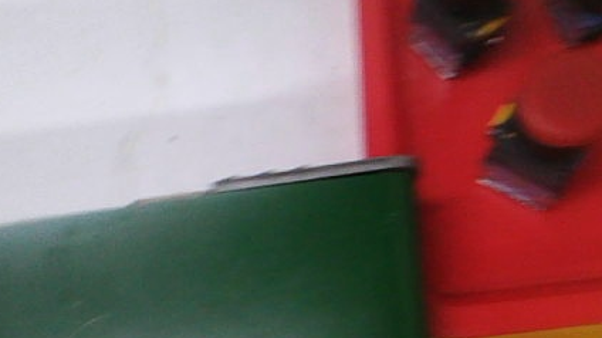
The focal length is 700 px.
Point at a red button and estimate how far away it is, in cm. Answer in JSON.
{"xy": [571, 95], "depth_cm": 25.6}
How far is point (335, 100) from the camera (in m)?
0.35
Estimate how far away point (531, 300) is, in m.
0.28
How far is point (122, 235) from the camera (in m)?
0.27
